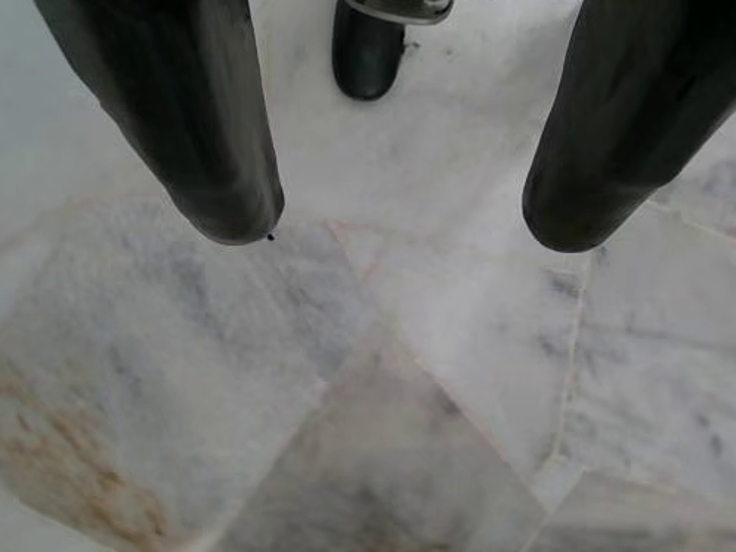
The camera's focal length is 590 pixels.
**what depth is the surface at (692, 243) at
Roughly is fine.**
Approximately 66 cm.

**Next: the surface at (538, 160) or the surface at (492, 426), which is closer to the camera?**
The surface at (538, 160).

**Tell me the distance between the surface at (498, 182) and the surface at (507, 102). Roughly is fine.**
Approximately 9 cm.

**Could you check if the surface at (498, 182) is closer to the camera than 100 cm?**
Yes.

**How far off is the surface at (124, 241) from whoever took this picture? Roughly is fine.**
Approximately 62 cm.

